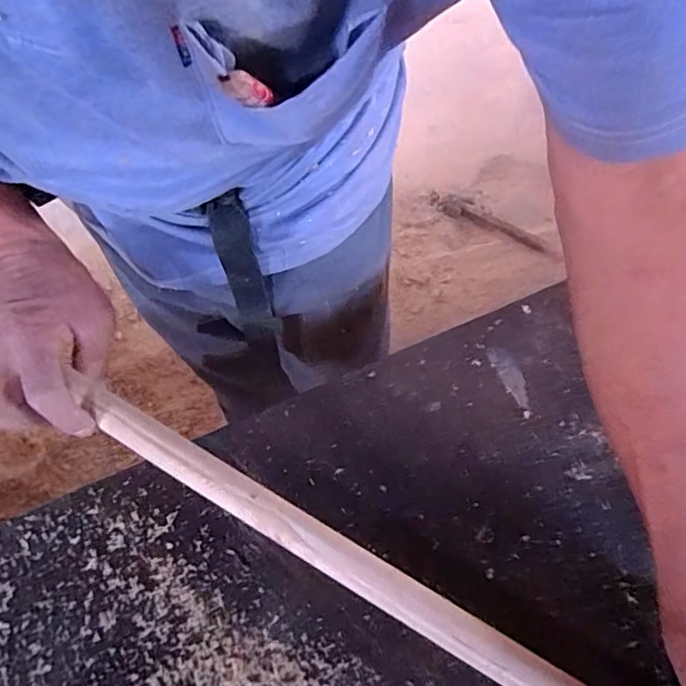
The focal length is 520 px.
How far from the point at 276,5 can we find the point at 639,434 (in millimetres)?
268

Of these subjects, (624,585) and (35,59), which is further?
(624,585)

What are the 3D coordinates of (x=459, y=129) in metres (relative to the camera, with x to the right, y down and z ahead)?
(0.392, -0.699, 1.752)

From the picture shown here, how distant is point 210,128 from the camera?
284mm

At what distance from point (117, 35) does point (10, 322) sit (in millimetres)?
211

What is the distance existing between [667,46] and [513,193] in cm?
156.5

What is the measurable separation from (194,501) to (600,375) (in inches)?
11.14

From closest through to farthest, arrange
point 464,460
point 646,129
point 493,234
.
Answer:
point 646,129
point 464,460
point 493,234

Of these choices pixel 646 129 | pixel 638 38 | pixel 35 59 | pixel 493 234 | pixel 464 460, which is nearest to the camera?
pixel 638 38

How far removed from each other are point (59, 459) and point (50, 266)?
982 mm

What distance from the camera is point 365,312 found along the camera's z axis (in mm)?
619

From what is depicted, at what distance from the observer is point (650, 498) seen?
281 millimetres

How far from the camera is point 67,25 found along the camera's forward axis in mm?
219

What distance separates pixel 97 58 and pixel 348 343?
0.423m

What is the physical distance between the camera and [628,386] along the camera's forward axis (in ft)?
0.891

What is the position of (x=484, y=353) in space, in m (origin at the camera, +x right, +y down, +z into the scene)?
(0.119, 0.010, 0.427)

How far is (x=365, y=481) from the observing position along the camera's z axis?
377mm

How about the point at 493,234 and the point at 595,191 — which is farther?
the point at 493,234

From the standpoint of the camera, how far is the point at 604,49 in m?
0.192

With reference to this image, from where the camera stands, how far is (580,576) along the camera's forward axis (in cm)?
33.8

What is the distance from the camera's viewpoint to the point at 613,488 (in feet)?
1.204

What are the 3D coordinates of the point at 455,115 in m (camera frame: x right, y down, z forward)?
(0.378, -0.744, 1.757)

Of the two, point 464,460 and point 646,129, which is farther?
point 464,460
